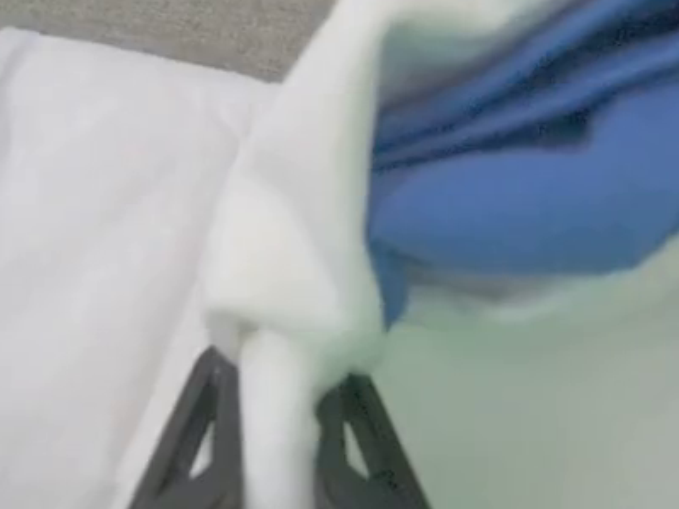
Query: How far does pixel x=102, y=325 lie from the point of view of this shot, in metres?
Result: 0.187
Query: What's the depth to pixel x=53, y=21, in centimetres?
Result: 25.6
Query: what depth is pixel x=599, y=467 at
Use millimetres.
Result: 160
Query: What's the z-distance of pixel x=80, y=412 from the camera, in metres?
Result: 0.181
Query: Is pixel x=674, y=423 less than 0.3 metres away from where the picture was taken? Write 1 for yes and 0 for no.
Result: 1
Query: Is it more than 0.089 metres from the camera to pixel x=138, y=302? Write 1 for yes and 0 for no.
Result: 1
